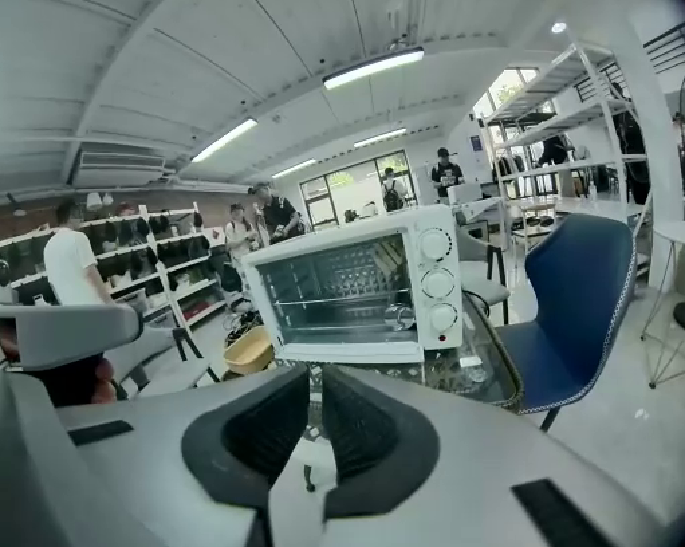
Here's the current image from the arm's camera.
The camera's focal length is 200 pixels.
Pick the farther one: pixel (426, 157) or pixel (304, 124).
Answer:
It's pixel (426, 157).
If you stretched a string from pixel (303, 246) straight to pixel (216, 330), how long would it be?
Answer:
Looks like 2.97 meters.
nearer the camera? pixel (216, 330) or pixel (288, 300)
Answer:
Should be pixel (288, 300).
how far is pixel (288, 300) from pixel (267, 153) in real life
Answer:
approx 4.65 meters
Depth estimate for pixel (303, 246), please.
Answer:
0.37 meters from the camera.
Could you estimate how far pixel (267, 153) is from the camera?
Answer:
It's 3.92 meters away.
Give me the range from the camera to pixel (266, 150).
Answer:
I'd estimate 3.77 meters.
